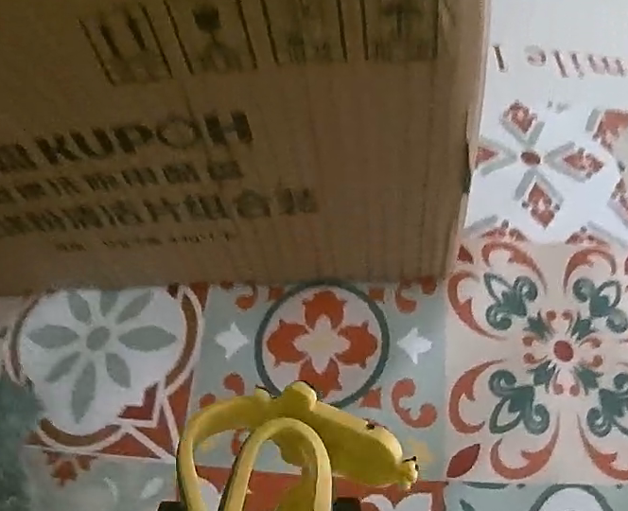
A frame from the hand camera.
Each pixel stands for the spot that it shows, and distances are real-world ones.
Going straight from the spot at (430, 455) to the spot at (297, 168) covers 10 centimeters.
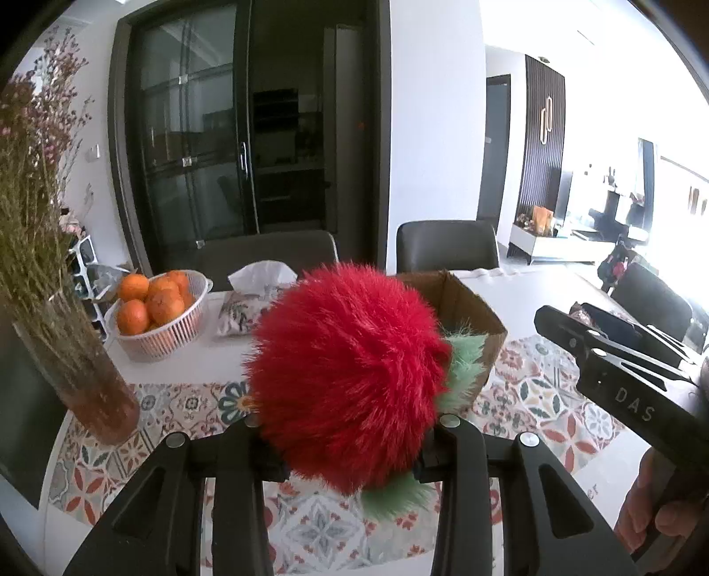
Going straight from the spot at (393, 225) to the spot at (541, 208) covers 182 centimeters.
